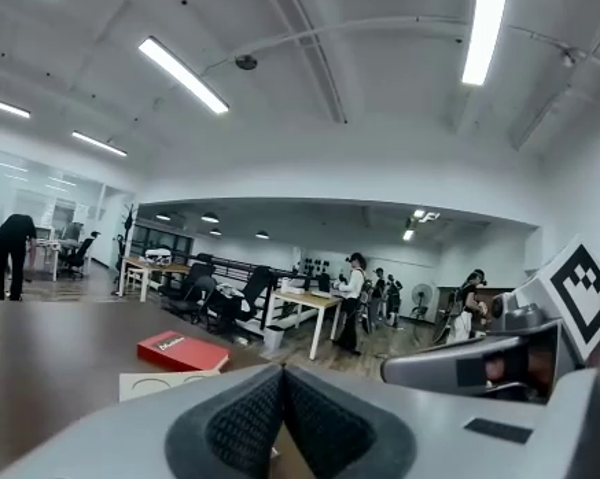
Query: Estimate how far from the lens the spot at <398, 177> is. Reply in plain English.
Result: It's roughly 2.44 m from the lens.
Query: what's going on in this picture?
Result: a gripper's view over a table with a red item on it, in a big workshop-like office where several people are standing around desks and chairs.
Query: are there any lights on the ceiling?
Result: yes, there are several lights up there.
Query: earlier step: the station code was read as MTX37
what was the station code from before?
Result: MTX37
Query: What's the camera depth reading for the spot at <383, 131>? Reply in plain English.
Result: 2.62 m.
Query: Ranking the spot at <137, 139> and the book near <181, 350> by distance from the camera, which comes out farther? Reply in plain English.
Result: Farther: the spot at <137, 139>
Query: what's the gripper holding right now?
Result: nothing that i can see
